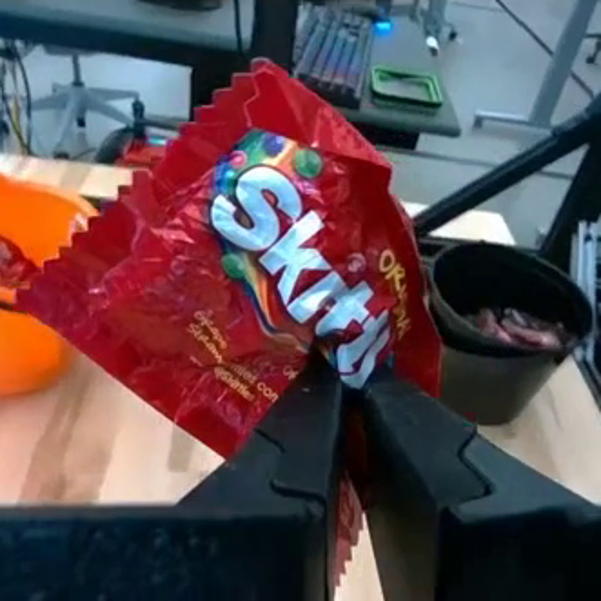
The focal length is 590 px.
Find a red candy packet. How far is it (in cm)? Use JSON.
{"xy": [242, 266], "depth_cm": 10.1}
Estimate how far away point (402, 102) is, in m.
1.04
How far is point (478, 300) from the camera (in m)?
0.60
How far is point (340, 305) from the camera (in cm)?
9.6
